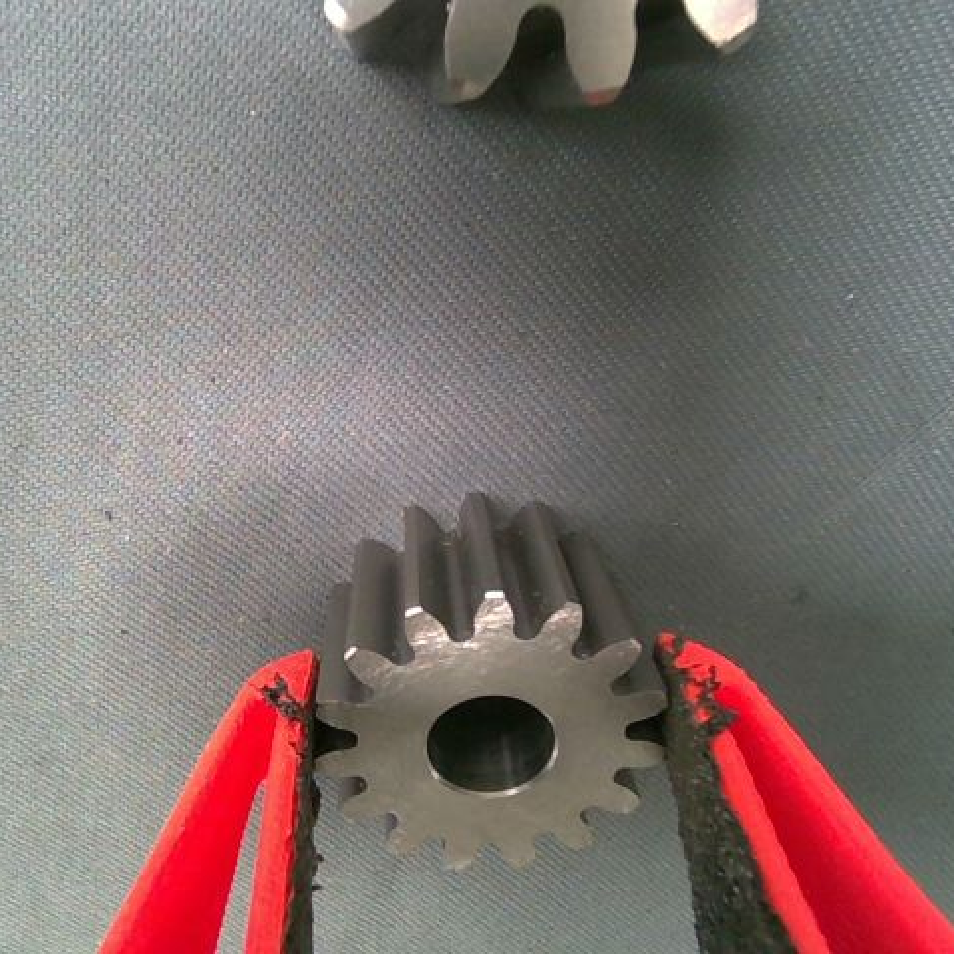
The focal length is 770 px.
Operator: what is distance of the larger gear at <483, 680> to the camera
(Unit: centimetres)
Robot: 8.0 centimetres
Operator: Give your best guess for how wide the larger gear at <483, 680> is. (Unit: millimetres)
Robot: 37 millimetres
